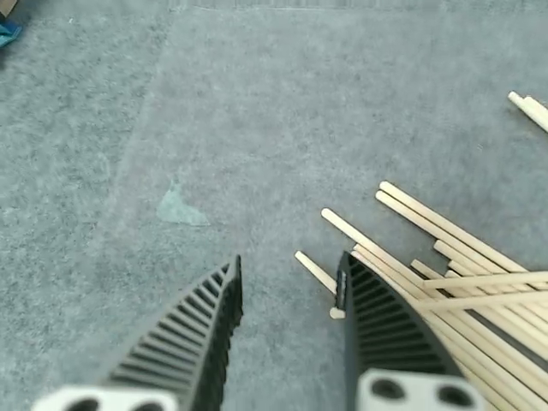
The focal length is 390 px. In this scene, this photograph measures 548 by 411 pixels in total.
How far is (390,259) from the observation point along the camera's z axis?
0.717ft

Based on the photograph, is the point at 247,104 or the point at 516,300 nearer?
the point at 516,300

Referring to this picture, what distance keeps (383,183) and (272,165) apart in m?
0.071

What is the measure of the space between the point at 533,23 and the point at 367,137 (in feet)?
0.514

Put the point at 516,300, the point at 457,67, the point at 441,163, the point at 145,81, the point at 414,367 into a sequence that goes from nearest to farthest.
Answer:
the point at 414,367 < the point at 516,300 < the point at 441,163 < the point at 457,67 < the point at 145,81

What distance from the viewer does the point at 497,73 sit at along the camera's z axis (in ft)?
0.871

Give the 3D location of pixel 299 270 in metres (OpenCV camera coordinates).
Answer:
(0.015, 0.037, 0.224)

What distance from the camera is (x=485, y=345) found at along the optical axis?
0.194 m

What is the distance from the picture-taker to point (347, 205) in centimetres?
23.7

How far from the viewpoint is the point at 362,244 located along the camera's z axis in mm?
224

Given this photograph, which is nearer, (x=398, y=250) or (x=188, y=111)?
(x=398, y=250)

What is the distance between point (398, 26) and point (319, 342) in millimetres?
236

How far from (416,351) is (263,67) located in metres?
0.249

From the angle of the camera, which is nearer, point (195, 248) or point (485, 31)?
point (195, 248)

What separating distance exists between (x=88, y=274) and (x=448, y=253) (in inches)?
8.31

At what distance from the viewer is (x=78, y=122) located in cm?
28.7

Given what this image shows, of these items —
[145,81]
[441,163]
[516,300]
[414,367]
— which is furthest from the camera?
[145,81]

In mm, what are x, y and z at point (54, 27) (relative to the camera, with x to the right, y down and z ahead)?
(-188, -153, 333)

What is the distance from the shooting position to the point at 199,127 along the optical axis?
0.273m

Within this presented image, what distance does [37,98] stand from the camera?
0.988ft

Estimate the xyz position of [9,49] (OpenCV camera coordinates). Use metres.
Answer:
(-0.224, -0.134, 0.328)

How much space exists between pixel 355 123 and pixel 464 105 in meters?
0.072

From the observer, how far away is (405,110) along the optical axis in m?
0.261
